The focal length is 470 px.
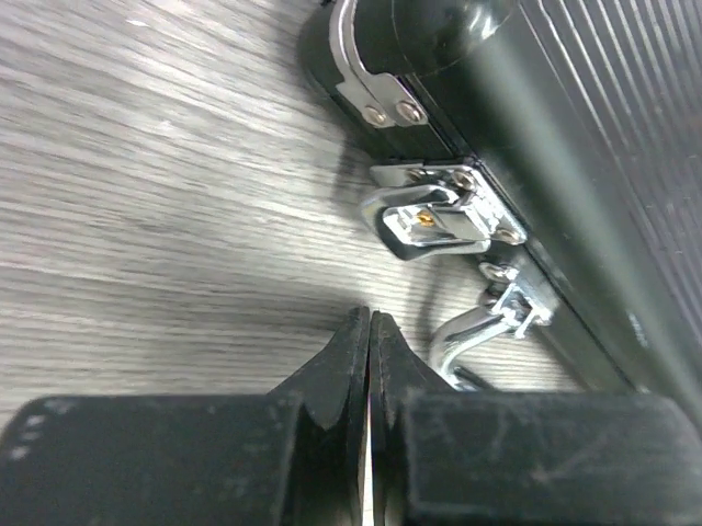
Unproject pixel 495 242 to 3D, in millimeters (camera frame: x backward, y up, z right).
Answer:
(-130, 6, 40)

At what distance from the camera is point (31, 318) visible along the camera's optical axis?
0.349 feet

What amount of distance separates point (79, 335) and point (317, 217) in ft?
0.218

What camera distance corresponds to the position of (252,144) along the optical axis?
125 mm

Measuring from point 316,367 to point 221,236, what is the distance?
4.7 centimetres

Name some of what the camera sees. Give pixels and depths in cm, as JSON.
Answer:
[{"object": "silver latch", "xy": [434, 219], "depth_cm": 12.1}]

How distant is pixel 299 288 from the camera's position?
0.457 feet

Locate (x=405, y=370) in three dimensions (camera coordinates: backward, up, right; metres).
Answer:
(-0.095, -0.022, 0.011)

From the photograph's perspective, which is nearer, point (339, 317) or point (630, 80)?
point (630, 80)

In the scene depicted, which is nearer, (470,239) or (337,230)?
(470,239)

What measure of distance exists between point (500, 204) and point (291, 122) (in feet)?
0.196

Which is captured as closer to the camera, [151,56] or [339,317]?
[151,56]

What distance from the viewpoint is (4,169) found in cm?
10.0

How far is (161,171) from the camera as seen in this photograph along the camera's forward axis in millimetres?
115

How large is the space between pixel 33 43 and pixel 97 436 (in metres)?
0.098

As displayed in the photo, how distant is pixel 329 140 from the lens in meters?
0.136

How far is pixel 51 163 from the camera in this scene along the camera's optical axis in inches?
4.07

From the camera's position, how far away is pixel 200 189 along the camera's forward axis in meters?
0.120
